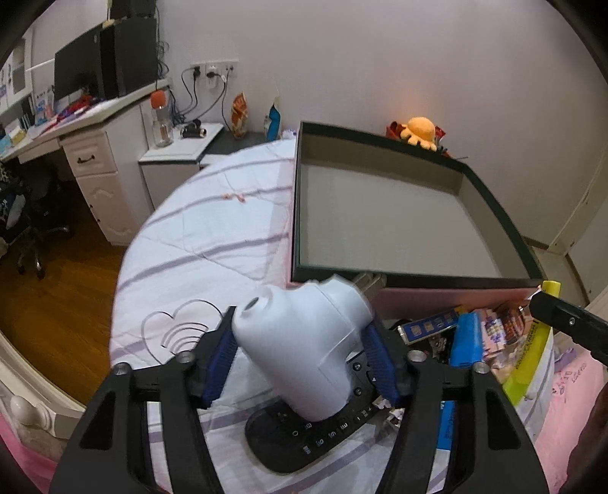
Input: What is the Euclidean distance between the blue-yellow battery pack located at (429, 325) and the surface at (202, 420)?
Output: 0.165 m
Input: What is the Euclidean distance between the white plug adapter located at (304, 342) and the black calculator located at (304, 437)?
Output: 0.075 m
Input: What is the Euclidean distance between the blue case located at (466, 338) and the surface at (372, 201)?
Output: 0.188 m
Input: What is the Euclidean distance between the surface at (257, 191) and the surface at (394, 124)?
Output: 1.026 m
